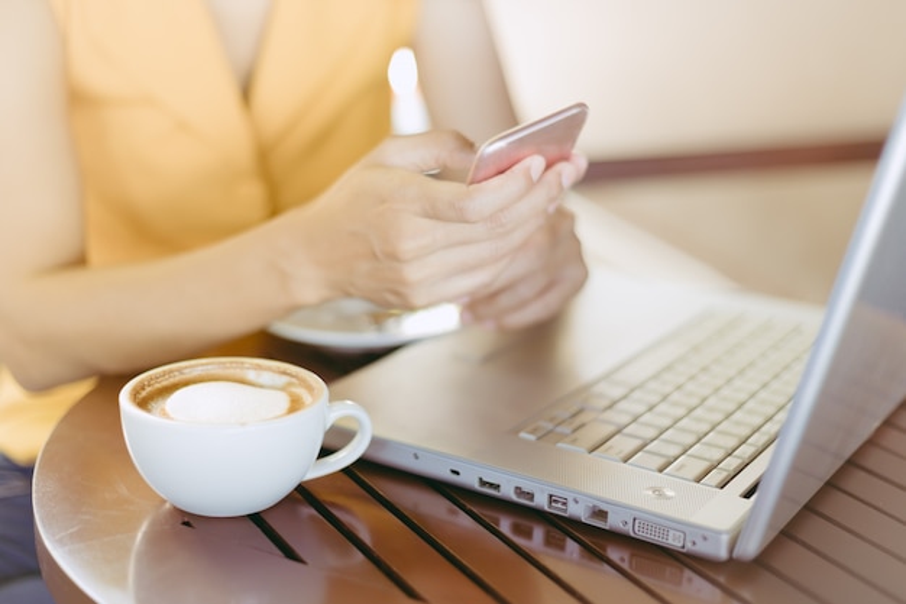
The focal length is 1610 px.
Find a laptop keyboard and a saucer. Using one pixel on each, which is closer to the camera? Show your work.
Laptop keyboard: at (688, 400), depth ≈ 96.0 cm
Saucer: at (365, 325), depth ≈ 108.9 cm
Comparison: 96.0 < 108.9
Closer: laptop keyboard
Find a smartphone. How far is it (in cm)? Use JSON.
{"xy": [530, 142], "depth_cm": 92.1}
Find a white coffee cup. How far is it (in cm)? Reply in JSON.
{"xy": [232, 432], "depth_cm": 79.9}
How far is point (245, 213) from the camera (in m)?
1.284
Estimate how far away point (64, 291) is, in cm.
105.8
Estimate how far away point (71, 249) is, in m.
1.112
